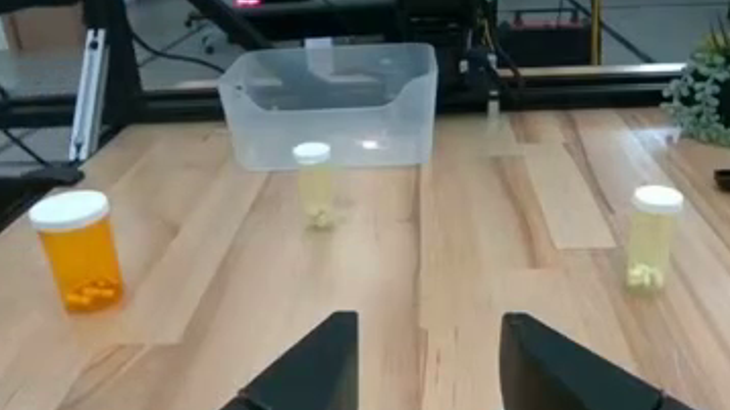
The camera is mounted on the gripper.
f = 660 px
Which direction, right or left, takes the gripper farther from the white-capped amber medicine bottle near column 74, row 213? Right
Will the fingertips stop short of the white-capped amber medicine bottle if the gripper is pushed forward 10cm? Yes
